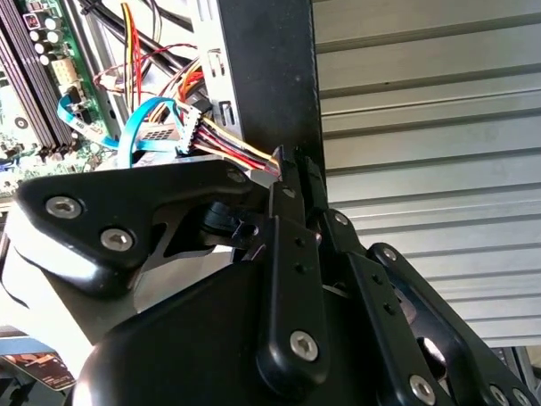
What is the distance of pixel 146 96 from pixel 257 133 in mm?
204

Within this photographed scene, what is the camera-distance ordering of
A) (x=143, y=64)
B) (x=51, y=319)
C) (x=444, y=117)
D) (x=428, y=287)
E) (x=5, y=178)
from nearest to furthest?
1. (x=51, y=319)
2. (x=428, y=287)
3. (x=143, y=64)
4. (x=444, y=117)
5. (x=5, y=178)

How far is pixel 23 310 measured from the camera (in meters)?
0.07

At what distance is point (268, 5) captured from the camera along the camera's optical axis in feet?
0.44

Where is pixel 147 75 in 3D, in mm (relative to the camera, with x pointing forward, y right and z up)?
(313, -110, 114)

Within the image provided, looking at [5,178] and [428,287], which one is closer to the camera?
[428,287]

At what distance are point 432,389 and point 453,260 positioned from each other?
15.70 inches

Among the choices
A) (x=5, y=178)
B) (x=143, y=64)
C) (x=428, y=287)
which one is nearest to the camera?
(x=428, y=287)

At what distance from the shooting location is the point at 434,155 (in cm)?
35.3

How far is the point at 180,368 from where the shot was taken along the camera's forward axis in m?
0.06

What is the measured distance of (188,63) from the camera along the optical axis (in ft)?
0.81

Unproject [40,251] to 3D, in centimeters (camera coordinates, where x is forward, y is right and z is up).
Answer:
(6.7, -4.4, -0.9)

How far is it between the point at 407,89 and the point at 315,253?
0.917ft

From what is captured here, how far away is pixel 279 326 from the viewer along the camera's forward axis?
6.7cm

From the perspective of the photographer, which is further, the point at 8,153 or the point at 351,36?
the point at 8,153

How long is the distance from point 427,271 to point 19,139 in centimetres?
47.2

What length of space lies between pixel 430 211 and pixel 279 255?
0.35m

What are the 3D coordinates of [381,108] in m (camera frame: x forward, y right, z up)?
(0.331, 0.104, 0.089)

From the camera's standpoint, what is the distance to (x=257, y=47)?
0.14 meters

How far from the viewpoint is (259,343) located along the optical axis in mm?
67

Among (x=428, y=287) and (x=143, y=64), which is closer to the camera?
(x=428, y=287)

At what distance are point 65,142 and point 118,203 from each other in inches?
12.01

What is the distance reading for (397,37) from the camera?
0.30 m
